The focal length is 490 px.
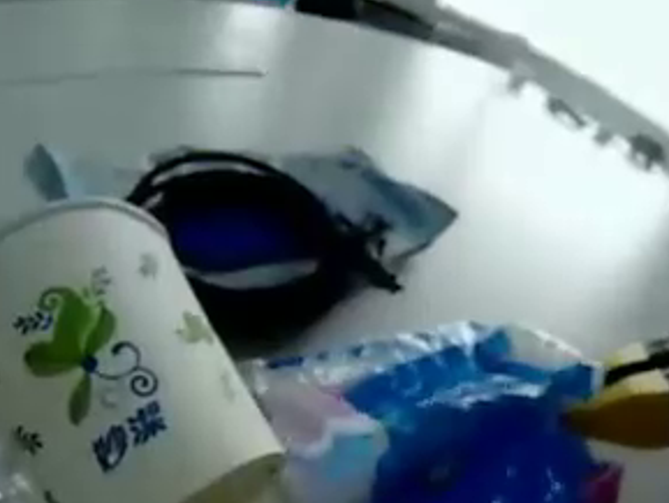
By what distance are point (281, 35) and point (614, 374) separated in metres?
0.74

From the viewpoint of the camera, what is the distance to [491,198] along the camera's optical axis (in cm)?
41.7

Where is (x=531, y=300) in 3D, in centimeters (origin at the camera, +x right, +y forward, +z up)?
(12.4, 29.2, -2.7)

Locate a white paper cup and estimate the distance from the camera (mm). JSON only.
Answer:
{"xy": [107, 381], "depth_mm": 87}

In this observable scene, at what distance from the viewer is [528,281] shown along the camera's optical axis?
0.31 metres

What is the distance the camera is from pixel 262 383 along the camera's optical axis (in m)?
0.14

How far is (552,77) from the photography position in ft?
7.00

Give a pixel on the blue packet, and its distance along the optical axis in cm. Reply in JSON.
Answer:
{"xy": [471, 450], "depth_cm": 14.5}

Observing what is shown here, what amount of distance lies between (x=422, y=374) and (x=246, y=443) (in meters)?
0.09

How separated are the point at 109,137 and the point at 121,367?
0.26 metres

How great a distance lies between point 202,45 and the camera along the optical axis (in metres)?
0.58

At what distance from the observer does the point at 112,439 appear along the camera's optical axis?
0.266 ft

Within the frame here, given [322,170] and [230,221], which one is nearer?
[230,221]

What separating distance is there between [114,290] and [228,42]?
0.61 metres

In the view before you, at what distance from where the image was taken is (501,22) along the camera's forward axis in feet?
7.67

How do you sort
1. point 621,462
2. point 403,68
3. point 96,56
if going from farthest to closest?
1. point 403,68
2. point 96,56
3. point 621,462

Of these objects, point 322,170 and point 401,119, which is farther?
point 401,119

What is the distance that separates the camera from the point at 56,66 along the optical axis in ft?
1.32

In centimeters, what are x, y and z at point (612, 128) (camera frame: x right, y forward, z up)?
(124.1, 194.0, 61.3)
